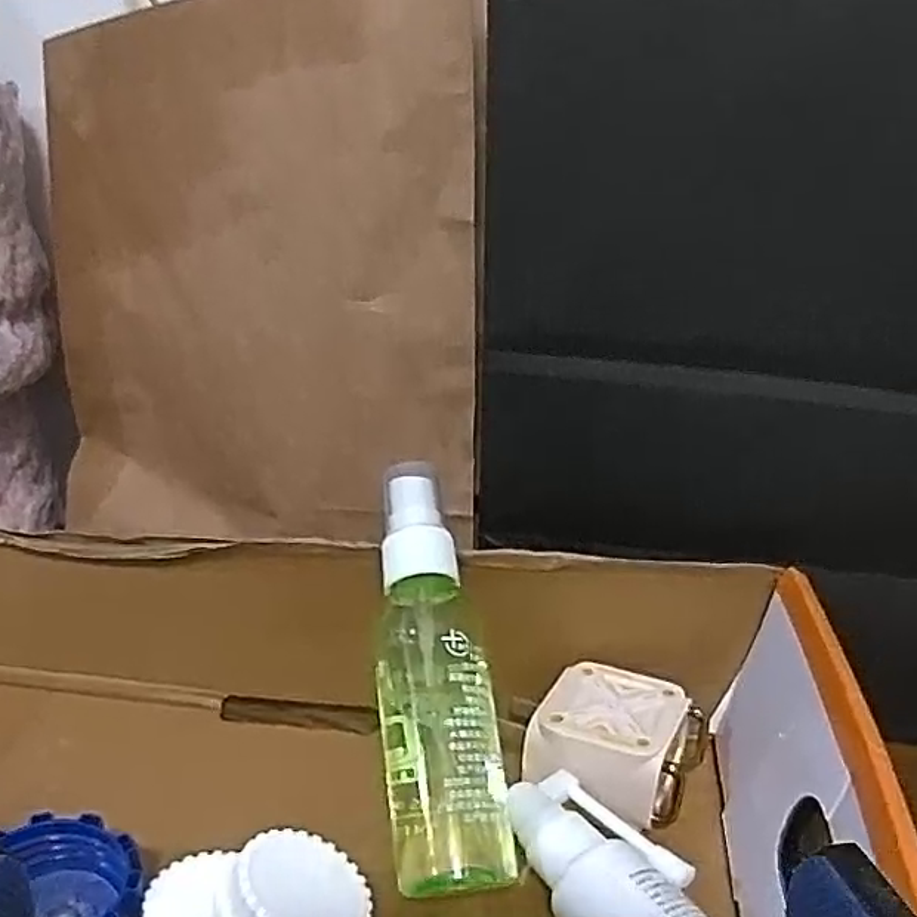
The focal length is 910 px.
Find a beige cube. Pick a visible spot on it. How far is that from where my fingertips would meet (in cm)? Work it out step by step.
Where the fingertips would meet: at (420, 829), depth ~ 12.9 cm
Beige cube: at (598, 740), depth ~ 25.4 cm
Forward = object depth - fingertip depth = 25.4 - 12.9 = 12.5 cm
Right of the fingertips ~ 5.2 cm
Down from the fingertips ~ 1.0 cm
Straight-line distance = sqrt(forward**2 + right**2 + down**2) = sqrt(12.5**2 + 5.2**2 + 1.0**2) = 13.6 cm
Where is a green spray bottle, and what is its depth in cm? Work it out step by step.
Pixel: (445, 747)
Opposite edges: (376, 686), (488, 672)
Apparent span = sqrt((488 - 376)**2 + (686 - 672)**2) = 113 px
Real span ~ 3.1 cm
Distance = focal length * real span / apparent span = 910 * 3.1 / 113 = 25.0 cm
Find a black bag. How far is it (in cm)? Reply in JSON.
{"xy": [849, 229], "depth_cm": 23.4}
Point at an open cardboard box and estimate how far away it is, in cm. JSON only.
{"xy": [812, 732], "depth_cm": 21.6}
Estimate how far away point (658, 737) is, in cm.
25.3
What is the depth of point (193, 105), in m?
0.319
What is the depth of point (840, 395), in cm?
25.6
